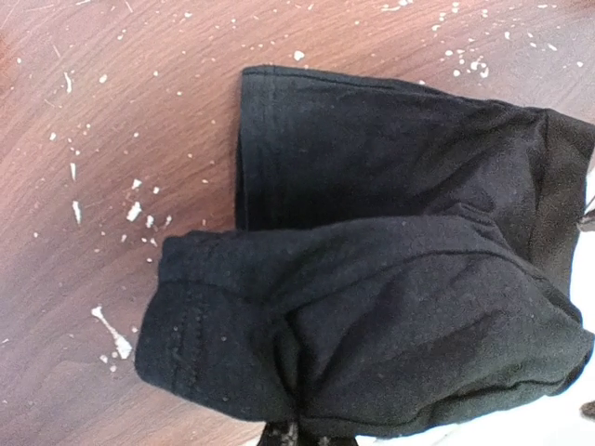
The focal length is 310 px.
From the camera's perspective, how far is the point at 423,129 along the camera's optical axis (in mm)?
141

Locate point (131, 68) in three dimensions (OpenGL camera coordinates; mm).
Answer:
(-95, 89, -136)

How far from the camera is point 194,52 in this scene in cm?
13.8

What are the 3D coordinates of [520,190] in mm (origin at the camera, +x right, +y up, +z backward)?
(111, 21, -135)

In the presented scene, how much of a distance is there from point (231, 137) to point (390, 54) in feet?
0.312

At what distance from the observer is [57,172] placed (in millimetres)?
135

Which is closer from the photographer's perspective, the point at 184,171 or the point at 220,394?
the point at 220,394

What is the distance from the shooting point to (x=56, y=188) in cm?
13.5

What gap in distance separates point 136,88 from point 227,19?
61 millimetres

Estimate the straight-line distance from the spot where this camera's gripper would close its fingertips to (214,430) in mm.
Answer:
93

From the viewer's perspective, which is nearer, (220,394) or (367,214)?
(220,394)

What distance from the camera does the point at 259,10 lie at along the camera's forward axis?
0.139 m

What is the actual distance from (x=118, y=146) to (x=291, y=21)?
0.366ft

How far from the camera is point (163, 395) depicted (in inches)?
5.58

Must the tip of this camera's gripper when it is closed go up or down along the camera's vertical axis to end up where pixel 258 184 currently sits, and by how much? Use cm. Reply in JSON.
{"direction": "up", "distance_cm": 7.4}

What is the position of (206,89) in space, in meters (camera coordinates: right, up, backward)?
(-0.049, 0.071, -0.139)

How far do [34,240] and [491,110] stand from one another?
0.875ft

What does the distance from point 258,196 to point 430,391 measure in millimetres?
105

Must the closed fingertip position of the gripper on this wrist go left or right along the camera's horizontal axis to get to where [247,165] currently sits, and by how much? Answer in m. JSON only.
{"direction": "left", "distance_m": 0.027}

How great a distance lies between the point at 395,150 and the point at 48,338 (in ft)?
0.732

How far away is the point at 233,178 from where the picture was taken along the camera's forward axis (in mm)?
141

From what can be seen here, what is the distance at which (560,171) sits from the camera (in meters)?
0.138

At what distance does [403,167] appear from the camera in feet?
0.467

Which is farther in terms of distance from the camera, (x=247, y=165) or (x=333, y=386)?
(x=247, y=165)

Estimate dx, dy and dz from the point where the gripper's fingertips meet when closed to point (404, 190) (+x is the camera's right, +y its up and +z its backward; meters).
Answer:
(0.046, 0.072, -0.050)
